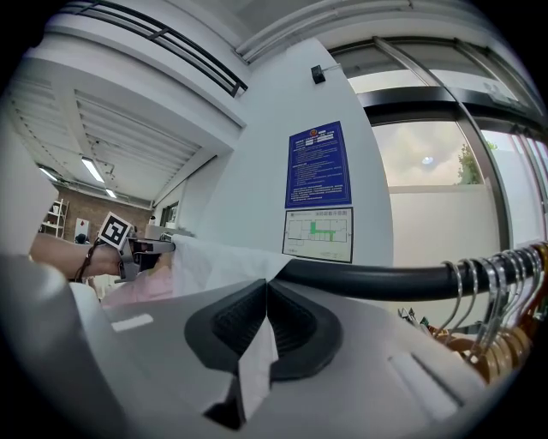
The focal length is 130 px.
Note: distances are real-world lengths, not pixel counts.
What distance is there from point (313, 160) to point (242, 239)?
58.7 centimetres

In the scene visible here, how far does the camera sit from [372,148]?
0.427 meters

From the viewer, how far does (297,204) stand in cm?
58.9

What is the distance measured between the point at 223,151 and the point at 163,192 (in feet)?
9.989

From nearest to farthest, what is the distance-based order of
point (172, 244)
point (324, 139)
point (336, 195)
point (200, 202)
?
point (172, 244) < point (336, 195) < point (324, 139) < point (200, 202)

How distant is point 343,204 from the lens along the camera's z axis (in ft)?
1.535

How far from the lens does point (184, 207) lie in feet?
5.429

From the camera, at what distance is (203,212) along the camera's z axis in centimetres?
120.4

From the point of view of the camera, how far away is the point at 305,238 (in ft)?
1.756

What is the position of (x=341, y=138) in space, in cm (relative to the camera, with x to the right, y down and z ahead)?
(32.3, -37.1, 51.5)

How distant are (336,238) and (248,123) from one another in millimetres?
1250

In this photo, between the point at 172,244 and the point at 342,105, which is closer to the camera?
the point at 172,244

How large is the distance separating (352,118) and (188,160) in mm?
2084

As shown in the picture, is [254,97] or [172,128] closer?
[172,128]

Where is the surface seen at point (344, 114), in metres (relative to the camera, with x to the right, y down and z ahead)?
(0.376, -0.536, 0.520)

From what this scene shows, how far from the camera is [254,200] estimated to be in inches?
30.44

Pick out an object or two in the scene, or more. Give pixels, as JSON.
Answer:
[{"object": "rail", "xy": [377, 279]}]

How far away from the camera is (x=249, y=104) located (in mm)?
1204
